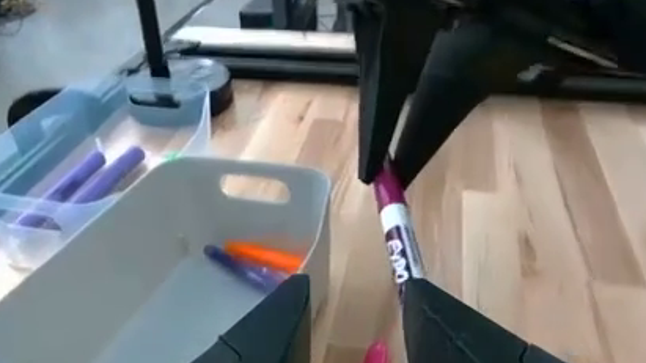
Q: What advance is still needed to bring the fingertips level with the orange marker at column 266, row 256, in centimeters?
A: Looks like 25.5 centimeters.
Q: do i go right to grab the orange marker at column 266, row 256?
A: Nope.
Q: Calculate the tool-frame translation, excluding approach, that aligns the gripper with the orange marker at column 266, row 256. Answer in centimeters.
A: Move 5.2 centimeters to the left and 10.6 centimeters down.
